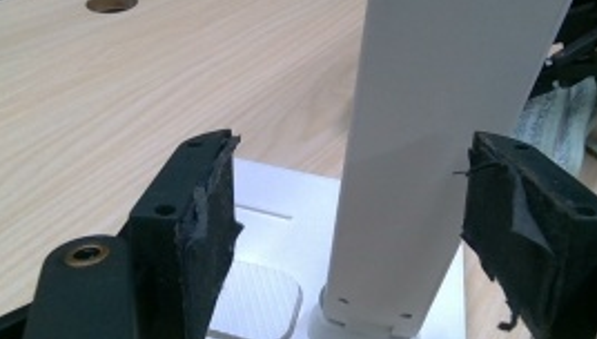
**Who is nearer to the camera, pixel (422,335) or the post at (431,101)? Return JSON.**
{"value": "post at (431,101)"}

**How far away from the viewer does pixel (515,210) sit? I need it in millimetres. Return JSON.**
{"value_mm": 82}

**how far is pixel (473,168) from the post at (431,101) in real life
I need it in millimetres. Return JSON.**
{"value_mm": 19}

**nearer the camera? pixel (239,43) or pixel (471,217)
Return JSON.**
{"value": "pixel (471,217)"}

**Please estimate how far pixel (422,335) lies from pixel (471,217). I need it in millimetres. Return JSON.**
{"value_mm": 129}

